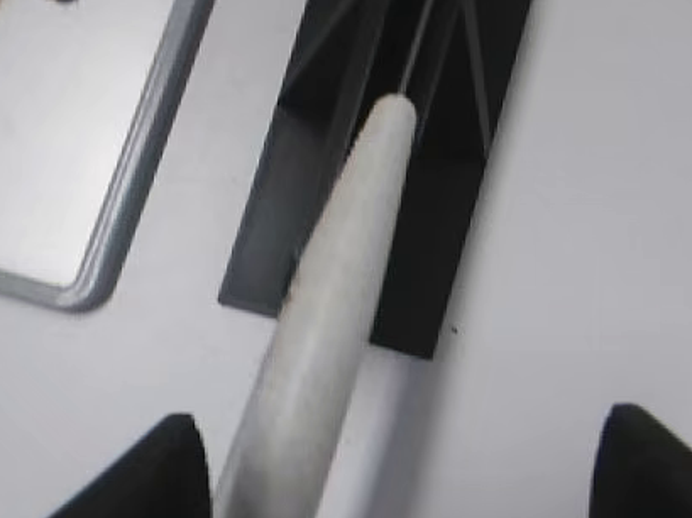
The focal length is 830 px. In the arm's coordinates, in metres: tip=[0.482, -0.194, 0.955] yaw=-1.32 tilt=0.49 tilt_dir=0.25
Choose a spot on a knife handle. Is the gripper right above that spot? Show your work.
Knife handle: pixel (302, 439)
Where the gripper would land: (398, 407)
Offset right in the picture ~ -0.018 m
Offset up in the picture ~ 0.003 m
Picture right, in the arm's axes = (cos(yaw), sin(yaw)) = (cos(-1.32), sin(-1.32)) = (0.248, -0.969)
Picture up, in the arm's axes = (-sin(yaw), cos(yaw)) = (0.969, 0.248)
Move = offset right * picture right + offset up * picture up = -0.018 * (0.248, -0.969) + 0.003 * (0.969, 0.248) = (-0.002, 0.018) m
Target = tip + move = (0.482, -0.194) + (-0.002, 0.018) = (0.480, -0.176) m
Distance to move = sqrt((-0.002)**2 + 0.018**2) = 0.018 m
Lined up (within 0.02 m)? 0.018 < 0.02, so yes
